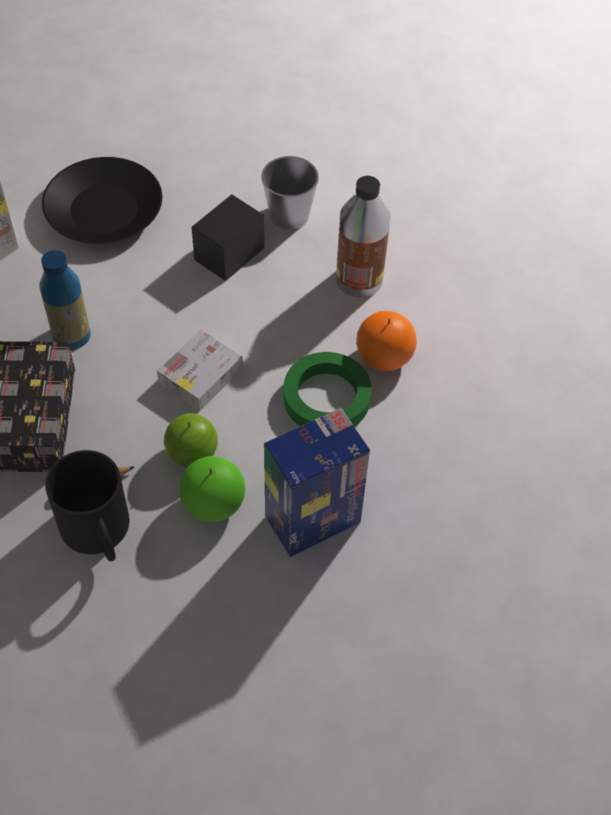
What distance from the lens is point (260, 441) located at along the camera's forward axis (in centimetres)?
142.6

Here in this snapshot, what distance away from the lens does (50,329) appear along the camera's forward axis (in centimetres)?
148.4

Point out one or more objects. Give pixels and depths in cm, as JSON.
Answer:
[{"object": "box", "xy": [200, 369], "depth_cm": 145.1}, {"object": "mug", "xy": [85, 493], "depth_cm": 137.1}]

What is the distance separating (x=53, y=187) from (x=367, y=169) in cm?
45.7

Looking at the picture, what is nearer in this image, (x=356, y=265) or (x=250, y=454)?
(x=250, y=454)

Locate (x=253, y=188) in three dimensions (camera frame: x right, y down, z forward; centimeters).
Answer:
(-7.6, -31.9, 166.9)

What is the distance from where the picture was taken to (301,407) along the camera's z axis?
1427 millimetres

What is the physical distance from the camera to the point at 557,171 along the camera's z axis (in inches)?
67.00

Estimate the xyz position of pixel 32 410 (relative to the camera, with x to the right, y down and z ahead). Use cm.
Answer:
(-32.7, 0.3, 137.2)

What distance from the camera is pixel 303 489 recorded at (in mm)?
1219

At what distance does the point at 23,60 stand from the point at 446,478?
0.98 m

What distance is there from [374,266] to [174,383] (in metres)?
0.31

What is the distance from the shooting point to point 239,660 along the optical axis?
4.153ft

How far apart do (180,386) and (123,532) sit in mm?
205

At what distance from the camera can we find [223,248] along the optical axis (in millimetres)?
1514

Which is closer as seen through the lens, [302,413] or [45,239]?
[302,413]

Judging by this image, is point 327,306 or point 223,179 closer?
point 327,306

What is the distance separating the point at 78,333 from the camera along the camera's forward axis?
4.846 feet
